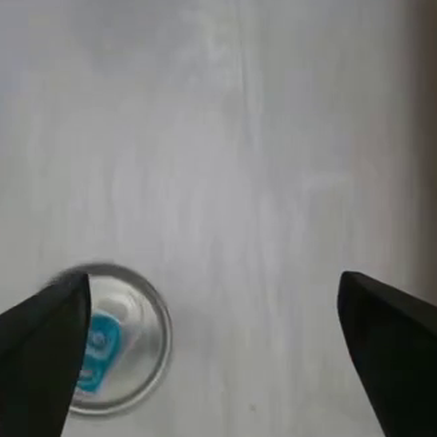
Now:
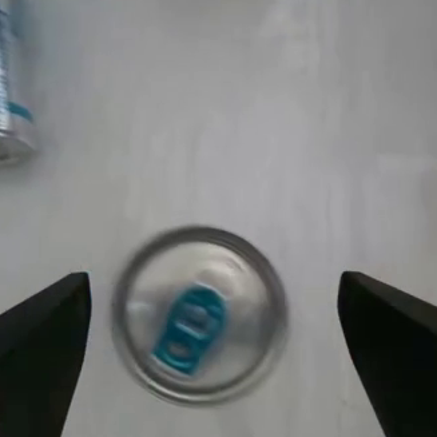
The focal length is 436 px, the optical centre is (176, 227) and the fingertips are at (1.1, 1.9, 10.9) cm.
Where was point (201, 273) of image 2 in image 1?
[101, 302]
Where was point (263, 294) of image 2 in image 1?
[154, 319]
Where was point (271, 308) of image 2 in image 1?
[161, 331]
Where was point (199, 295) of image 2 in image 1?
[99, 322]
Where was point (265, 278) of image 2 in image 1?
[155, 305]
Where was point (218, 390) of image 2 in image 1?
[116, 405]
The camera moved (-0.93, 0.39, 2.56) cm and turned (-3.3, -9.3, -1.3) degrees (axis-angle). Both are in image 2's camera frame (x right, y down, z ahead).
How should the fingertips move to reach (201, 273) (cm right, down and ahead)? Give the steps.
Match in image 1: (101, 302)
Lens distortion: small
With the camera's turn undone = (101, 302) rotated by (3.3, 9.3, 1.3) degrees = (171, 275)
Disparity in x = 171 - 201 = -30 px
Pixels from centre = 171 - 176 = -5 px
Depth = (focal length * move right - pixels from centre * move ahead) / disparity = (436 * (-0.93) - (-5) * 2.56) / (-30) = (-405.48 - (-12.8)) / (-30) = -392.68 / (-30) = 13.1 cm
Right of the camera = (x - centre x) * depth / focal length = (201 - 176) * 13.1 / 436 = 0.8 cm
Down from the camera = (y - centre y) * depth / focal length = (273 - 227) * 13.1 / 436 = 1.4 cm
From the fingertips = (right, down, depth) - fingertips = (0.8, 1.4, 13.1) - (1.1, 1.9, 10.9) = (-0.3, -0.5, 2.2) cm
Would the fingertips close on that exact spot? no
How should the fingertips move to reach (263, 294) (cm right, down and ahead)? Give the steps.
Match in image 1: (154, 319)
Lens distortion: small
With the camera's turn undone = (154, 319) rotated by (3.3, 9.3, 1.3) degrees = (223, 294)
Disparity in x = 223 - 263 = -40 px
Pixels from centre = 223 - 176 = 47 px
Depth = (focal length * move right - pixels from centre * move ahead) / disparity = (436 * (-0.93) - 47 * 2.56) / (-40) = (-405.48 - 120.32) / (-40) = -525.8 / (-40) = 13.1 cm
Right of the camera = (x - centre x) * depth / focal length = (263 - 176) * 13.1 / 436 = 2.6 cm
Down from the camera = (y - centre y) * depth / focal length = (294 - 227) * 13.1 / 436 = 2.0 cm
From the fingertips = (right, down, depth) - fingertips = (2.6, 2.0, 13.1) - (1.1, 1.9, 10.9) = (1.5, 0.1, 2.2) cm
Would the fingertips close on that exact spot? no
